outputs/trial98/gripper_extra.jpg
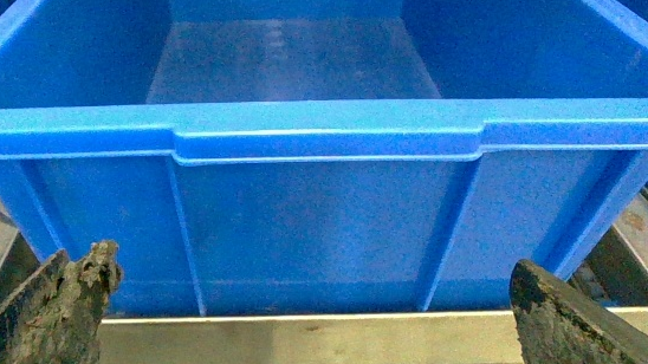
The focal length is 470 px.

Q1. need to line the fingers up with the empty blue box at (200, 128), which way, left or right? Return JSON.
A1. {"result": "left"}

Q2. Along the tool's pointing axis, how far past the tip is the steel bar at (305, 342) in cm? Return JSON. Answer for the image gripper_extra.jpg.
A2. {"result_cm": 11.6}

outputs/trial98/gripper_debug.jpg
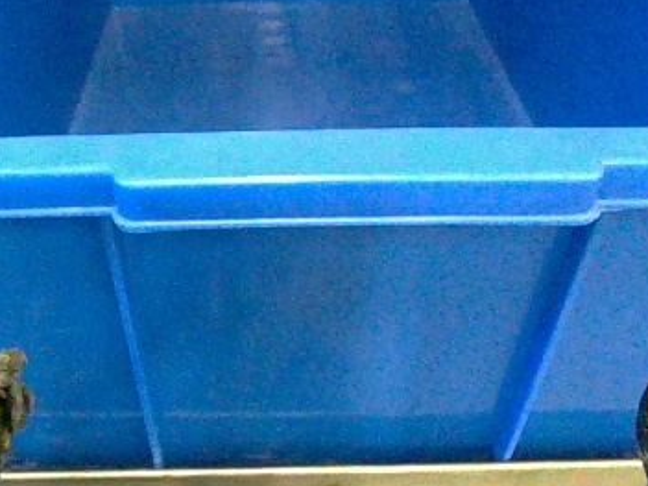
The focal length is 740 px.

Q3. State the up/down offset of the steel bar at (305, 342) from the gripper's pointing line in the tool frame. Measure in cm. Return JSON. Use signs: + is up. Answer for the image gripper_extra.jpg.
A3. {"up_cm": -16.7}

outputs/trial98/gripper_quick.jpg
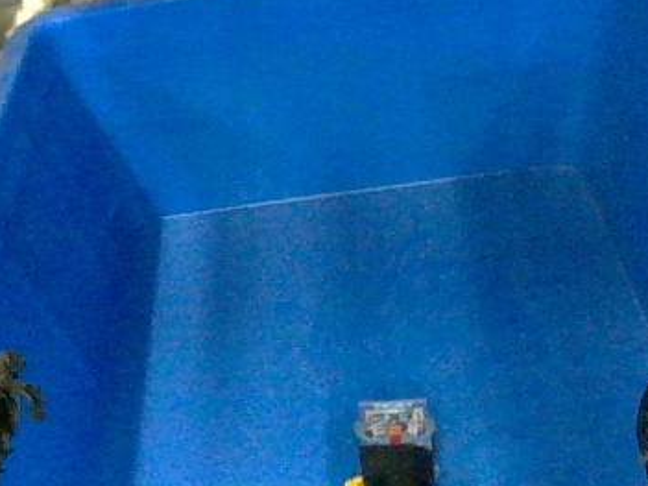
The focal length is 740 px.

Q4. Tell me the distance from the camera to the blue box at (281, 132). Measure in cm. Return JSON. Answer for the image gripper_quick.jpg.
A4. {"result_cm": 47.9}

